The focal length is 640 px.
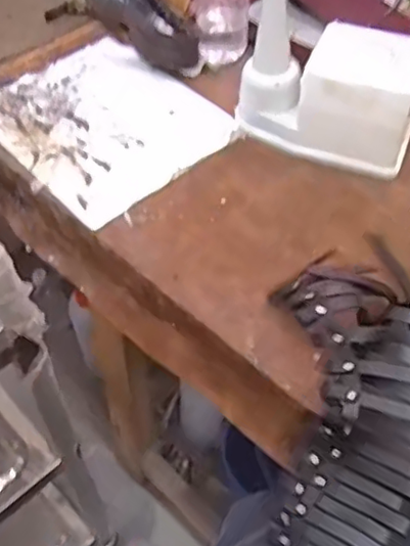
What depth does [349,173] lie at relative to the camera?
2.336ft

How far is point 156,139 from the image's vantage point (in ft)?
2.516

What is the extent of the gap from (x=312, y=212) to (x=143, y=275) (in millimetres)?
191

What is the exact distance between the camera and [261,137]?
2.483 ft

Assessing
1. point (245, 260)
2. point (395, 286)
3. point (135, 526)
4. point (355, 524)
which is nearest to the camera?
point (355, 524)

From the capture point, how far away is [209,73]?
835 millimetres

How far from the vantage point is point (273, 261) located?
0.642m

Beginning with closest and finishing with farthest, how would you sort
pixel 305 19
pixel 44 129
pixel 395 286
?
pixel 395 286
pixel 44 129
pixel 305 19

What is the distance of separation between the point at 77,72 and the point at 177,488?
0.665 meters

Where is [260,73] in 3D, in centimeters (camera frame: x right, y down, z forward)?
(6.2, -22.5, 71.6)

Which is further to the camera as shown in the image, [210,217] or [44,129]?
[44,129]

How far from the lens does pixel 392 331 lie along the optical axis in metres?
0.535

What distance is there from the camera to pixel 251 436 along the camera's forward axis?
609mm

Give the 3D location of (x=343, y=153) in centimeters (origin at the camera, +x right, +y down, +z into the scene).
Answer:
(15.4, -13.3, 71.5)

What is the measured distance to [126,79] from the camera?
0.838 meters

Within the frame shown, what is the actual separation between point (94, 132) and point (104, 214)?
0.139m

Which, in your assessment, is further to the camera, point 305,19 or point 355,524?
point 305,19

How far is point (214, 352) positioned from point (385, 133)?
0.294m

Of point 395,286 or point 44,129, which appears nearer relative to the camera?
point 395,286

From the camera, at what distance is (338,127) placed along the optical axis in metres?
0.692

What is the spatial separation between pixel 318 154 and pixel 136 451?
60.5cm

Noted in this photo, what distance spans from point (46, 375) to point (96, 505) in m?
0.476

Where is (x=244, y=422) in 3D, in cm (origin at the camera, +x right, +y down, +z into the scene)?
(3.7, 14.0, 61.5)
